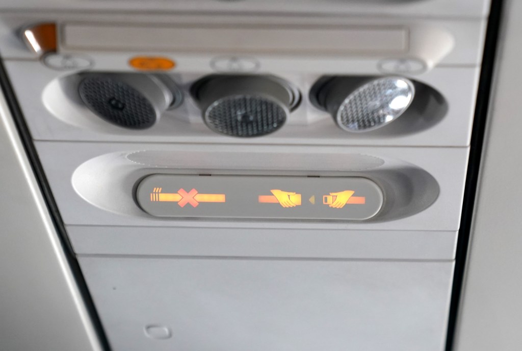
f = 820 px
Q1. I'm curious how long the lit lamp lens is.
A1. About 49 millimetres.

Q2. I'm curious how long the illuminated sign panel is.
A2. About 161 millimetres.

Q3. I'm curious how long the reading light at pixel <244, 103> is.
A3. About 58 millimetres.

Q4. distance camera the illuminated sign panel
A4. About 539 millimetres.

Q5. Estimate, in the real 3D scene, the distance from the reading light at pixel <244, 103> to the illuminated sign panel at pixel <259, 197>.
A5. About 84 millimetres.

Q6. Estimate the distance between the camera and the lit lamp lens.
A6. About 481 millimetres.

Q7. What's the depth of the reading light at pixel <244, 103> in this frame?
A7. About 478 millimetres.

